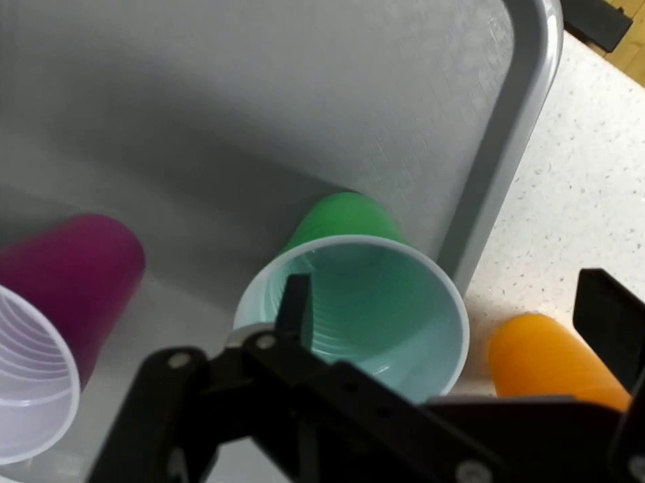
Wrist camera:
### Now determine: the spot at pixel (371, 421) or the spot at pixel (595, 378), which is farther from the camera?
the spot at pixel (595, 378)

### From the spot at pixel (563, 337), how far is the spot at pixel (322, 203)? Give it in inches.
about 6.5 inches

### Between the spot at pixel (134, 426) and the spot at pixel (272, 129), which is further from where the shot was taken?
the spot at pixel (272, 129)

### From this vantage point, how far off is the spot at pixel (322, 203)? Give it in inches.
about 11.0 inches

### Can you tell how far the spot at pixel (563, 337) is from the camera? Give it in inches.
about 11.3 inches

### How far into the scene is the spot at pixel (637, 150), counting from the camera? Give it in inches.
about 10.9 inches

